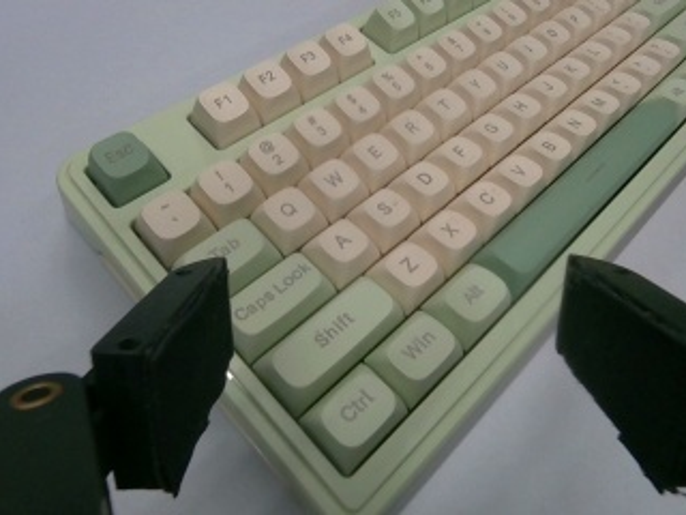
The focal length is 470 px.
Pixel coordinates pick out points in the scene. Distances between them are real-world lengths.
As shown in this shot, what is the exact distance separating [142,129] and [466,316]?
0.122 meters

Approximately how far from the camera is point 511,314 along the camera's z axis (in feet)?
0.449

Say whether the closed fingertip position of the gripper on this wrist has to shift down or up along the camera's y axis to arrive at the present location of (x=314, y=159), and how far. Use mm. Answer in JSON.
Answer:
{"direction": "up", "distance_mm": 40}

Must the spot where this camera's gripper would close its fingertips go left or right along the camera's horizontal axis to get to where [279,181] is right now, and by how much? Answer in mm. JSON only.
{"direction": "left", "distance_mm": 31}

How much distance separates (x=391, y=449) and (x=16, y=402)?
8.2 cm

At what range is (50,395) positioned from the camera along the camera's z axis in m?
0.062

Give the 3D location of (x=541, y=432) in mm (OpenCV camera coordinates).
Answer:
(61, 54, 141)

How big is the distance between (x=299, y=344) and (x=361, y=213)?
1.84 inches

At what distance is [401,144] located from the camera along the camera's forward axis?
163 mm

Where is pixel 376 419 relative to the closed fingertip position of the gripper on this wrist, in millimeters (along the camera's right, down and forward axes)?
(-3, 32, 0)

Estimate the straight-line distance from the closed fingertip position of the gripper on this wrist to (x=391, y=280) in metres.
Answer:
0.021

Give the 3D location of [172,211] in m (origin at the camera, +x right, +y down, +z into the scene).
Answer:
(-0.049, -0.013, 0.135)

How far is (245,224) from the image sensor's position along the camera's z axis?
13.8 cm

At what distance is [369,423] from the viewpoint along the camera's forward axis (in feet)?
0.371

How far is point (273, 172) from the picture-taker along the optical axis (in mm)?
147

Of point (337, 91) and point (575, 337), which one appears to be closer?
point (575, 337)

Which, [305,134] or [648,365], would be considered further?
[305,134]

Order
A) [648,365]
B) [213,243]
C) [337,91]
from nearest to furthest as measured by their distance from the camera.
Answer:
[648,365] < [213,243] < [337,91]

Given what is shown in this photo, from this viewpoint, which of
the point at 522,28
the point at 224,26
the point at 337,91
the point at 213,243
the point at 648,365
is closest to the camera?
the point at 648,365

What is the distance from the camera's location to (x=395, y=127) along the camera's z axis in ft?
0.542

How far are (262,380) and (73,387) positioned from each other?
0.207 ft

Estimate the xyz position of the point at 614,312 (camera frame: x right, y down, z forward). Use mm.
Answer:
(46, 9, 79)

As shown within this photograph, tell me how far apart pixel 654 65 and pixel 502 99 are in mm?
75

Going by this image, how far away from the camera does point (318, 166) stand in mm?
157

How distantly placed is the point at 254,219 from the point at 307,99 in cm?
5.7

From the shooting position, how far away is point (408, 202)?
0.151m

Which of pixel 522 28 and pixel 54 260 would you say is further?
pixel 522 28
